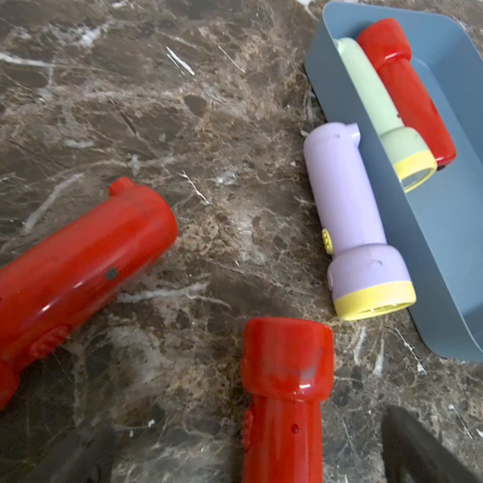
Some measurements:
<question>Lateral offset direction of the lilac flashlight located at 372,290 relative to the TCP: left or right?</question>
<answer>right</answer>
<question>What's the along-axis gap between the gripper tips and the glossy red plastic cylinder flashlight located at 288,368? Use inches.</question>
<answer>roughly 1.7 in</answer>
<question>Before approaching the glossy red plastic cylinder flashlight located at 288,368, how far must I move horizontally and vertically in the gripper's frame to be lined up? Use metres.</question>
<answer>right 0.018 m, down 0.025 m</answer>
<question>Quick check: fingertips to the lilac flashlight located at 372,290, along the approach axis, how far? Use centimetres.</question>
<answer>roughly 8.4 cm</answer>
